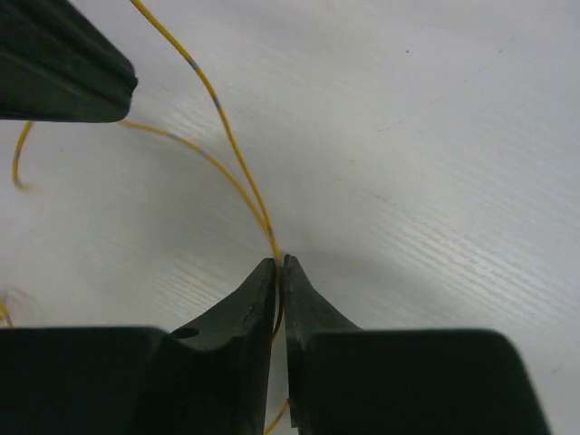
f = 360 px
Question: Give me the range from the camera to the surface at (536, 100). (Unit: inches)
Answer: 5.6 inches.

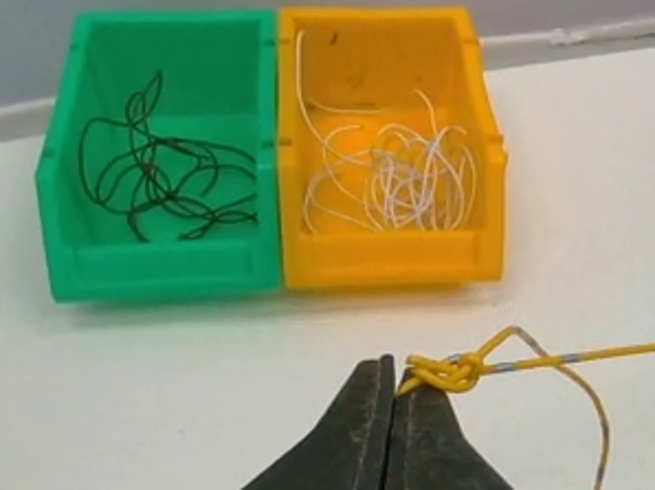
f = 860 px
Question: Give me the range from the camera to the surface at (581, 295). (Unit: inches)
Answer: 19.2 inches.

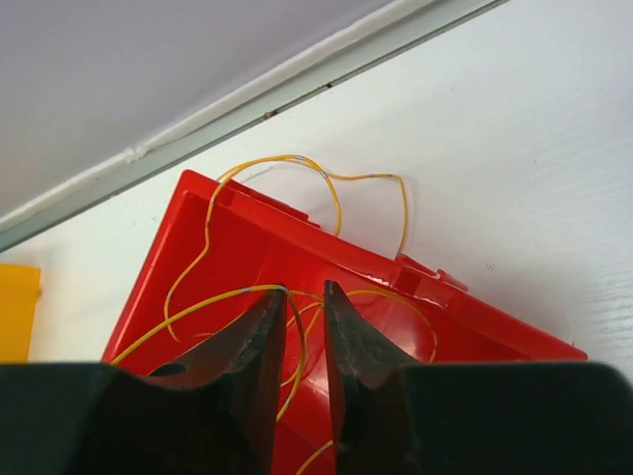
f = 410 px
Question: Give me the range from the camera to the surface at (533, 341). (Unit: inches)
Answer: 5.1 inches.

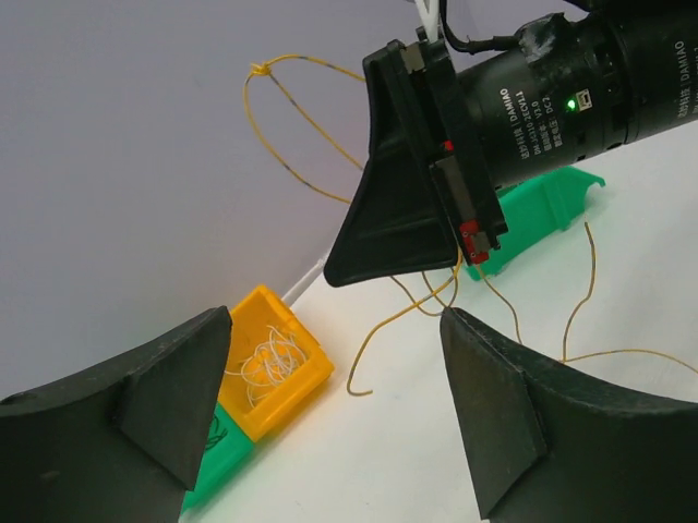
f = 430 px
Question: Give me the range from the camera to the surface at (632, 503). (Unit: inches)
Answer: 2.1 inches.

